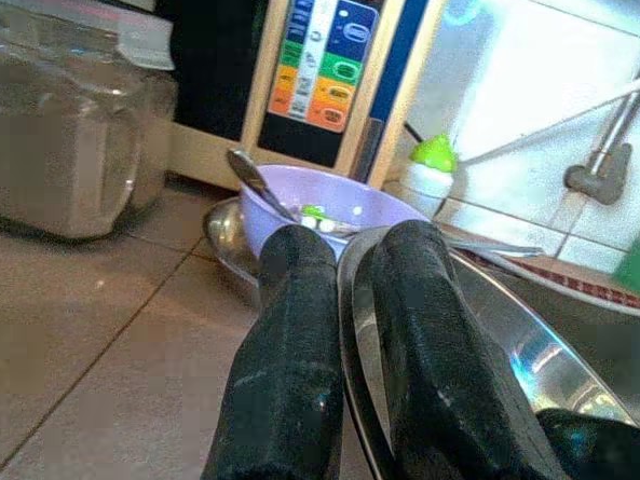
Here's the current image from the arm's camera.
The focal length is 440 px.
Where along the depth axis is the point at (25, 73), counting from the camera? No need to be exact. roughly 23 centimetres
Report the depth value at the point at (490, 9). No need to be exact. roughly 49 centimetres
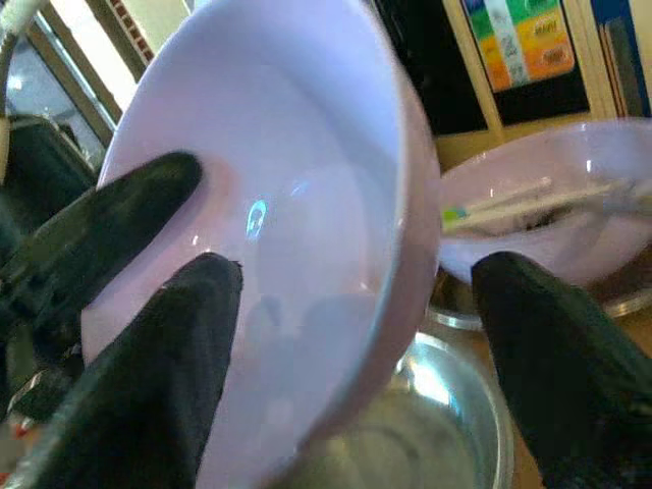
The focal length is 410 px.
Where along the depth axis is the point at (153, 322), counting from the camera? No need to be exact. roughly 7 centimetres
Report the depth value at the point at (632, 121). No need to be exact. roughly 24 centimetres
